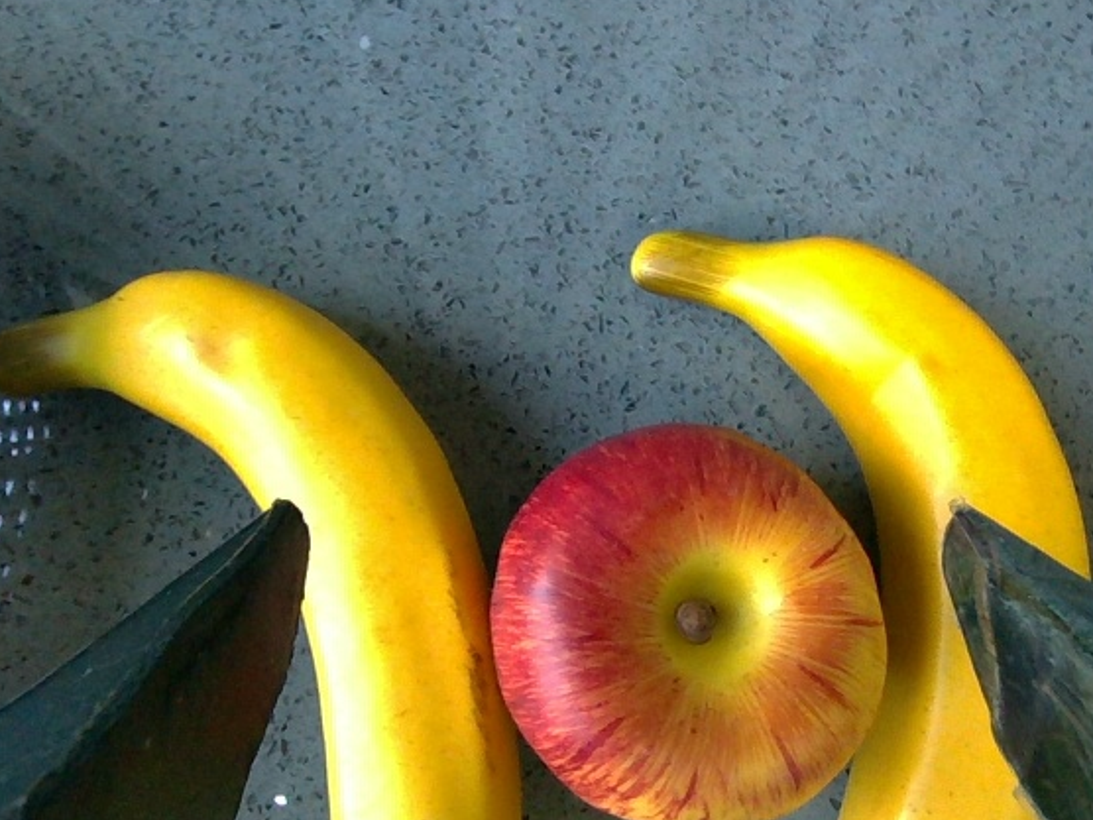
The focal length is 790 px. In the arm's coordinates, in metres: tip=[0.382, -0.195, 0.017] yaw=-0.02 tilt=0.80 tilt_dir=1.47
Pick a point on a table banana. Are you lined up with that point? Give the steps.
Table banana: at (944, 421)
Going straight down, the gripper lands at: (582, 541)
Offset right in the image: about 0.080 m
Offset up in the image: about 0.028 m
Image right, in the arm's axes = (cos(yaw), sin(yaw)) = (cos(-0.02), sin(-0.02)) = (1.000, -0.020)
Image up, in the arm's axes = (-sin(yaw), cos(yaw)) = (0.020, 1.000)
Move = offset right * image right + offset up * image up = 0.080 * (1.000, -0.020) + 0.028 * (0.020, 1.000) = (0.081, 0.026) m
New position = tip + move = (0.382, -0.195) + (0.081, 0.026) = (0.463, -0.169) m
Length of the move = sqrt(0.081^2 + 0.026^2) = 0.085 m
Lined up (within 0.02 m)? 0.085 >= 0.02, so no
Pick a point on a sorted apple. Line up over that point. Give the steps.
Sorted apple: at (690, 630)
Going straight down, the gripper lands at: (582, 541)
Offset right in the image: about 0.018 m
Offset up in the image: about -0.014 m
Image right, in the arm's axes = (cos(yaw), sin(yaw)) = (cos(-0.02), sin(-0.02)) = (1.000, -0.020)
Image up, in the arm's axes = (-sin(yaw), cos(yaw)) = (0.020, 1.000)
Move = offset right * image right + offset up * image up = 0.018 * (1.000, -0.020) + (-0.014) * (0.020, 1.000) = (0.018, -0.014) m
New position = tip + move = (0.382, -0.195) + (0.018, -0.014) = (0.400, -0.209) m
Length of the move = sqrt(0.018^2 + (-0.014)^2) = 0.023 m
Lined up to begin with (within 0.02 m)? 0.023 >= 0.02, so no
